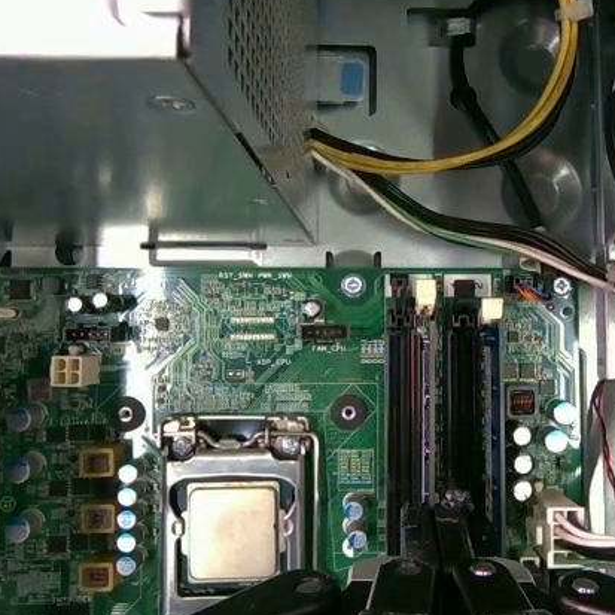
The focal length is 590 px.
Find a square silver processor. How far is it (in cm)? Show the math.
Location: (231, 542)
Endpoints: (232, 481), (232, 581)
Size in pixels = 581 - 481 = 100 px
Real size: about 3.3 cm
Depth = focal length * real size / size in pixels = 590 * 3.3 / 100 = 19.5 cm
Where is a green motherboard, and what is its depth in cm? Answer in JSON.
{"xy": [122, 422], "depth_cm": 19.8}
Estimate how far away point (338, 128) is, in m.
0.218
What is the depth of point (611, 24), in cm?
21.8
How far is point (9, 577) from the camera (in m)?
0.194
